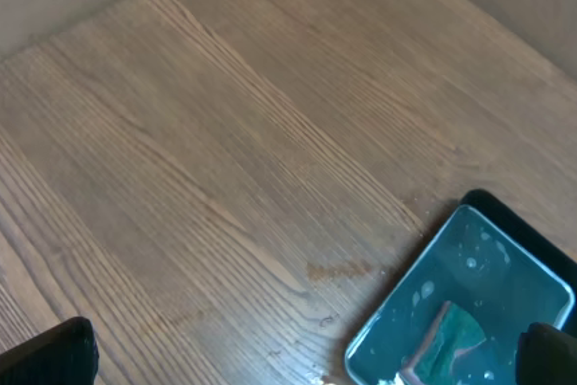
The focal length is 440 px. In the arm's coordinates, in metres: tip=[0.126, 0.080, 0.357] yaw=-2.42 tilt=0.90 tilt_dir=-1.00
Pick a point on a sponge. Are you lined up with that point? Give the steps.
Sponge: pixel (442, 348)
Going straight down, the gripper lands at: (237, 375)
Gap right in the image ≈ 0.212 m
Gap up in the image ≈ 0.029 m
Image right, in the arm's axes = (cos(yaw), sin(yaw)) = (cos(-2.42), sin(-2.42)) = (-0.751, -0.661)
Image up, in the arm's axes = (-sin(yaw), cos(yaw)) = (0.661, -0.751)
Move = gap right * image right + gap up * image up = 0.212 * (-0.751, -0.661) + 0.029 * (0.661, -0.751) = (-0.140, -0.162) m
New position = tip + move = (0.126, 0.080) + (-0.140, -0.162) = (-0.014, -0.082) m
Length of the move = sqrt((-0.140)^2 + (-0.162)^2) = 0.214 m
Lined up (within 0.02 m)? 0.214 >= 0.02, so no
